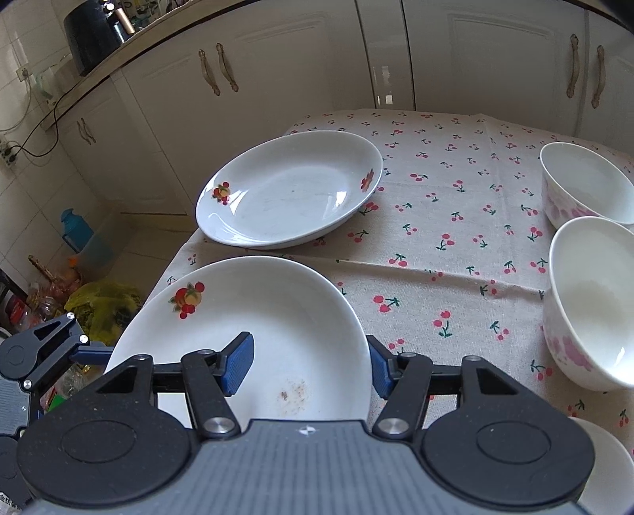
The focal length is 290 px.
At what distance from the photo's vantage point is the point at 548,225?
0.191 m

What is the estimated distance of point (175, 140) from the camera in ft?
2.793

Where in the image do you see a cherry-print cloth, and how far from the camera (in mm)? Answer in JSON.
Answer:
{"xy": [455, 238], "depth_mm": 210}

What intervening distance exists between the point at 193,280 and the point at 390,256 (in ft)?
0.472

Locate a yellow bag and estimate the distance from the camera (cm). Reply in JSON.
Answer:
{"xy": [102, 305], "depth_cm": 87.5}

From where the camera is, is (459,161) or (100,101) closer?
(459,161)

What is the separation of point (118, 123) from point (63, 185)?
0.676 metres

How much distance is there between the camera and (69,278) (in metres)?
1.116

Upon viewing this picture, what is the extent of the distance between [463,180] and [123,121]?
1121mm

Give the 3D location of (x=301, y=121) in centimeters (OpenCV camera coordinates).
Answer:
(-0.9, -23.6, 42.3)

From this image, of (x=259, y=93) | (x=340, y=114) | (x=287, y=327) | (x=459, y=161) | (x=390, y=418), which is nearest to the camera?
(x=390, y=418)

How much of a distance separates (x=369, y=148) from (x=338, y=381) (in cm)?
22.0

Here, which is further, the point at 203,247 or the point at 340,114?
the point at 340,114

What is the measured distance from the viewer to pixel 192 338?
0.184 metres

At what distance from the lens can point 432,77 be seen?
1.499 feet

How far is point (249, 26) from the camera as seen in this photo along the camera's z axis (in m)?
0.480

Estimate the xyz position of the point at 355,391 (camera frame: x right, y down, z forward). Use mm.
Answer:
(21, 52, 120)

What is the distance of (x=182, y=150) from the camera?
878mm

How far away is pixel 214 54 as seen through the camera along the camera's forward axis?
559 millimetres
